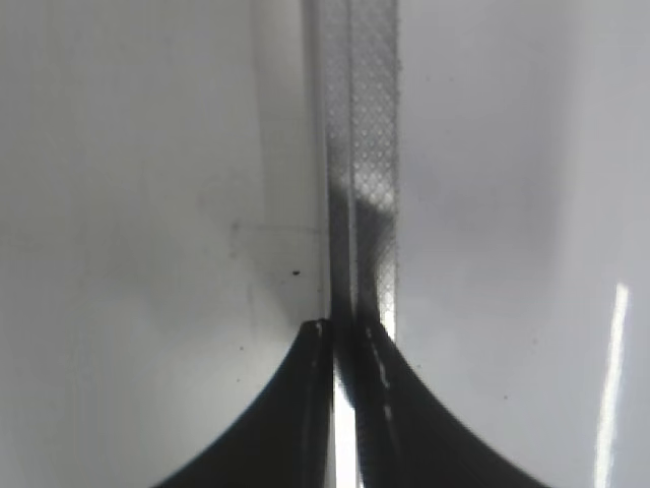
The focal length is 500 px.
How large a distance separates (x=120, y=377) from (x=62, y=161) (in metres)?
0.054

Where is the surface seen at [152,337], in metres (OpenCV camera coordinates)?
(-0.042, 0.026, 0.121)

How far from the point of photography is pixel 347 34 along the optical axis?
10.0 cm

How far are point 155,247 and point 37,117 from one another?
0.036m

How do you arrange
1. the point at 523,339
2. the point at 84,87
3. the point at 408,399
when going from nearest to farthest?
the point at 408,399, the point at 84,87, the point at 523,339

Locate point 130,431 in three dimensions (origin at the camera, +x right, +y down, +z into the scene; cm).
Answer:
(-5.0, 5.2, 12.8)

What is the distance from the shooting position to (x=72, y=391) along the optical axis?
0.124 meters

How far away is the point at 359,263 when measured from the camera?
0.375 feet

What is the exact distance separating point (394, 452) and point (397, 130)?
65 mm

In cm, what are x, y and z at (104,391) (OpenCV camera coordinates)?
(-5.5, 4.1, 12.5)

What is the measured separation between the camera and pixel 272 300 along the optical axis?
0.118 metres

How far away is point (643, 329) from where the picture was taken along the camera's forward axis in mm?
131

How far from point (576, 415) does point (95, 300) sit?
127 millimetres

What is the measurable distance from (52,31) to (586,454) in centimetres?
16.7

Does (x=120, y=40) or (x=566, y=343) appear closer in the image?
(x=120, y=40)

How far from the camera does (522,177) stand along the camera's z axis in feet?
0.383

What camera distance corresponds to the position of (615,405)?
0.447 ft

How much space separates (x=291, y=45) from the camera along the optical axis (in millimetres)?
100

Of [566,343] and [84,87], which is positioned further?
[566,343]

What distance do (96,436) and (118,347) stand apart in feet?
0.087

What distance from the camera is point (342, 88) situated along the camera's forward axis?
10.3cm

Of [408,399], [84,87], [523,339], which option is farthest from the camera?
[523,339]

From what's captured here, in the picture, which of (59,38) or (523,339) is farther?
(523,339)
